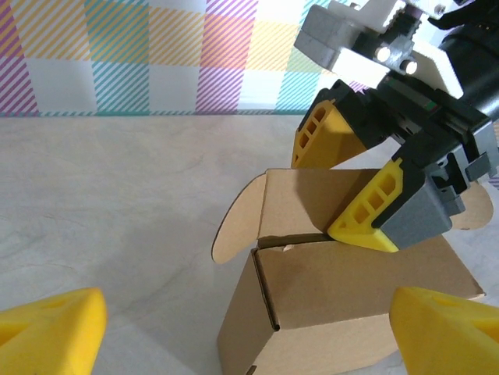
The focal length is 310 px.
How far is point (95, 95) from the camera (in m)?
0.513
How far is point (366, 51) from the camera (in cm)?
13.7
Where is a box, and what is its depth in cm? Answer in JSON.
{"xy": [307, 312], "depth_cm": 16.2}
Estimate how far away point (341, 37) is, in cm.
13.4
